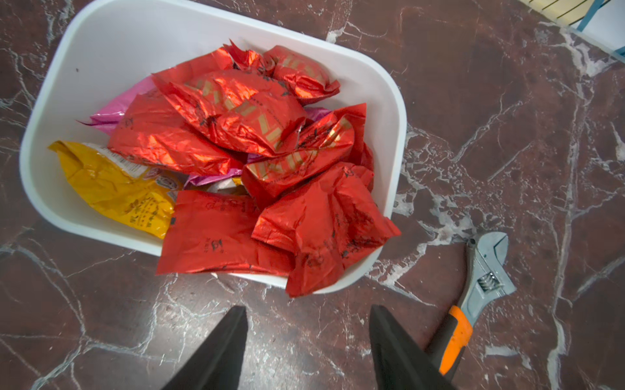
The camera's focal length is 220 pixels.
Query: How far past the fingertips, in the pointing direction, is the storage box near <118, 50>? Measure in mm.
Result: The storage box near <118, 50>: 137mm.
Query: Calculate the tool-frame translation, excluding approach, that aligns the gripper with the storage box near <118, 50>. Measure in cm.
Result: Go 15.1cm left and 10.4cm up.
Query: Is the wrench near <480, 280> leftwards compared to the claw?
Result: No
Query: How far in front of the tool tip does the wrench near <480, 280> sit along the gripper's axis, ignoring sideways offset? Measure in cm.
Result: Roughly 9.1cm ahead of the tips.
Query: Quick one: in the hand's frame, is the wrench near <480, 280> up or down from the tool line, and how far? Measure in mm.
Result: Shift 76mm down.
